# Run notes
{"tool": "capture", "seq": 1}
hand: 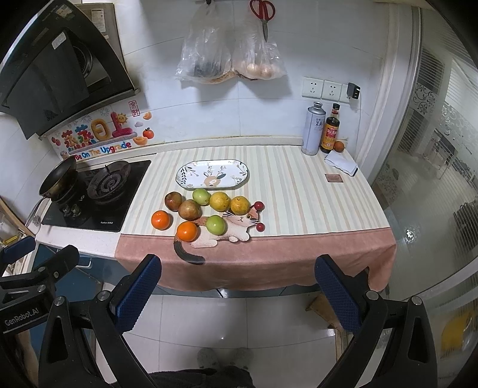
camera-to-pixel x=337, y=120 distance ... 67.2 cm.
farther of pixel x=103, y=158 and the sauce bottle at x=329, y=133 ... Pixel x=103, y=158.
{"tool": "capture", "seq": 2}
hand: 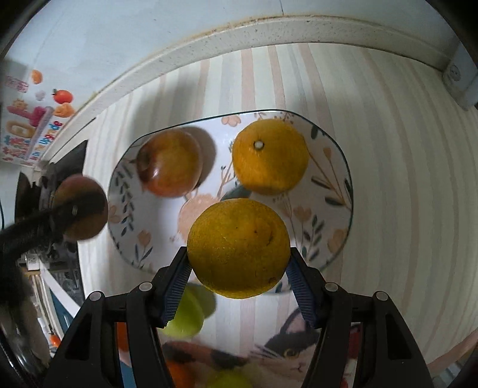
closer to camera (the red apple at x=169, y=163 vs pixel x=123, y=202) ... The red apple at x=169, y=163.
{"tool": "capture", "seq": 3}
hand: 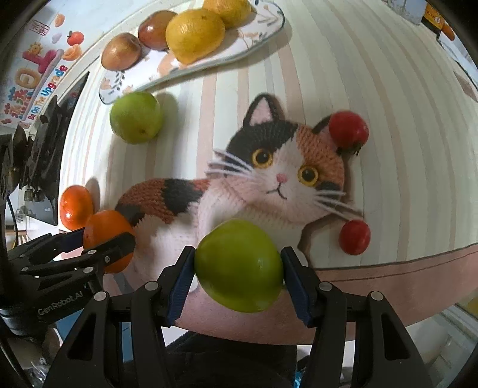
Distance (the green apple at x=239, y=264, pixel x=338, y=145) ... 11.2 cm.
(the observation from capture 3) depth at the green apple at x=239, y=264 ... 9.1 cm.
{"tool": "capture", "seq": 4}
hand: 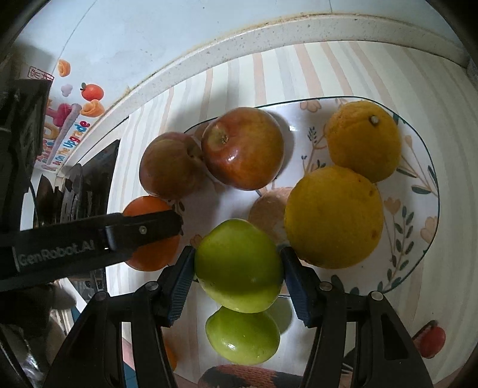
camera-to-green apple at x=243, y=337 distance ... 10.4 cm.
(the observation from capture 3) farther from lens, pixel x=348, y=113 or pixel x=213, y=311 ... Pixel x=213, y=311.
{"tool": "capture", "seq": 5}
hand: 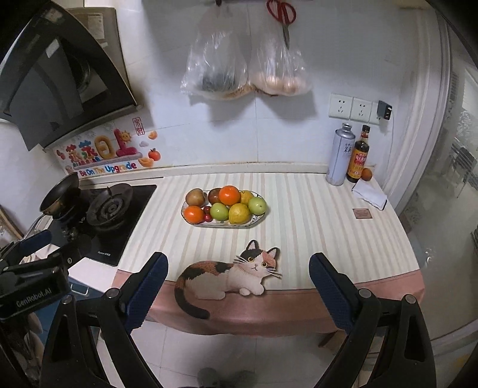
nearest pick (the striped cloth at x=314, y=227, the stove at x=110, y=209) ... The striped cloth.
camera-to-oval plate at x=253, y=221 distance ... 56.7 cm.
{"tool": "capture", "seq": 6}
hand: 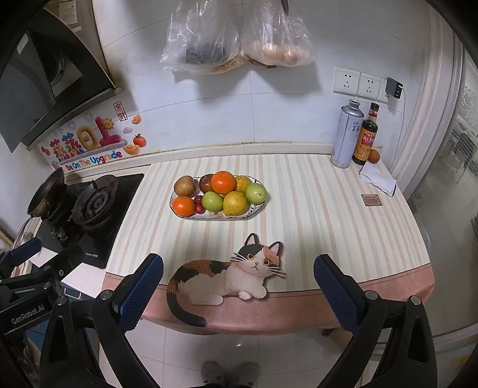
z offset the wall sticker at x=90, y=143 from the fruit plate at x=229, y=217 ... 13.2 cm.
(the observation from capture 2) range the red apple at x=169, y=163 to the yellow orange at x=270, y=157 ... 8.1 cm.
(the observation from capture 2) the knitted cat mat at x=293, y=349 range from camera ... 14.6 cm.
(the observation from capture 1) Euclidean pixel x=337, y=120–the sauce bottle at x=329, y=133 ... 7.4 cm.
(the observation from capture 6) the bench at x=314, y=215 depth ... 48.0 cm.
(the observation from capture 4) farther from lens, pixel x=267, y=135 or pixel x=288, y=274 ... Pixel x=267, y=135.
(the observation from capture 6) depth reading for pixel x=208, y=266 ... 42.3 cm.
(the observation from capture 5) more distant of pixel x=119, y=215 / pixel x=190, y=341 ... Pixel x=190, y=341.
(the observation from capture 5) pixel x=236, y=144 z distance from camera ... 69.3 cm.
